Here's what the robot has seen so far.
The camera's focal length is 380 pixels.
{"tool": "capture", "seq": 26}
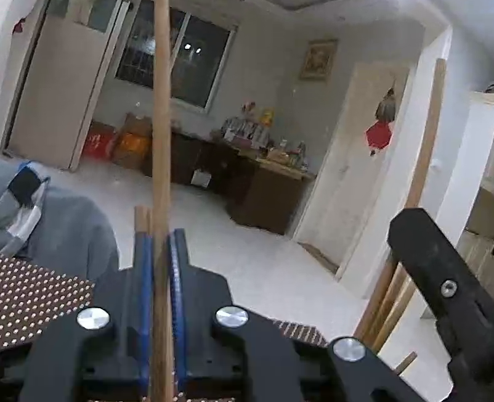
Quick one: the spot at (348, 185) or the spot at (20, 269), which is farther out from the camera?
The spot at (348, 185).
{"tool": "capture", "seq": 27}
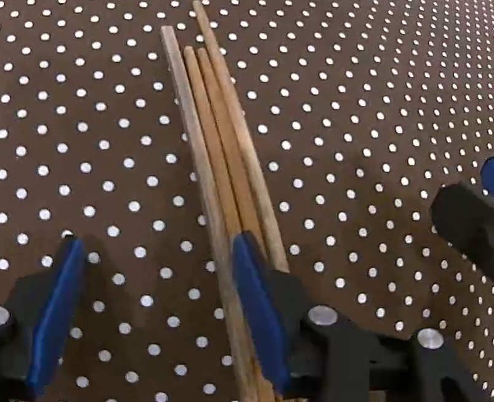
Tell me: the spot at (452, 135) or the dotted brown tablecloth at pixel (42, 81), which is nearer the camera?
The dotted brown tablecloth at pixel (42, 81).
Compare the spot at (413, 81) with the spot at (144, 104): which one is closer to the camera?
The spot at (144, 104).
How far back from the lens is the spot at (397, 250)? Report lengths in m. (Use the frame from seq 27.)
0.16 metres.
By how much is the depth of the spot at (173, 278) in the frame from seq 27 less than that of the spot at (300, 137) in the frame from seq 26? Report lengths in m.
4.33 metres.
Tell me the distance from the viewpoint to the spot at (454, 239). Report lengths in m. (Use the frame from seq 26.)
2.98 metres.
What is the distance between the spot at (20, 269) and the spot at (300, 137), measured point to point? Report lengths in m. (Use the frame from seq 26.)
4.23 metres.
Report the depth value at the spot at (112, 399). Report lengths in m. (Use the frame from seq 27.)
0.11 metres.
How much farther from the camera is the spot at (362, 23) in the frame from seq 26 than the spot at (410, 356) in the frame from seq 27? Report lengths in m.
3.80 metres.
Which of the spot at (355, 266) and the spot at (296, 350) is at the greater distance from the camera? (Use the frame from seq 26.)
The spot at (355, 266).
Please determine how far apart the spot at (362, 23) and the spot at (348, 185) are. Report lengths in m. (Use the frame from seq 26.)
1.83 metres.
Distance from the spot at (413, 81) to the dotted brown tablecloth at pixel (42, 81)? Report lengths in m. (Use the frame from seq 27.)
0.20 metres.
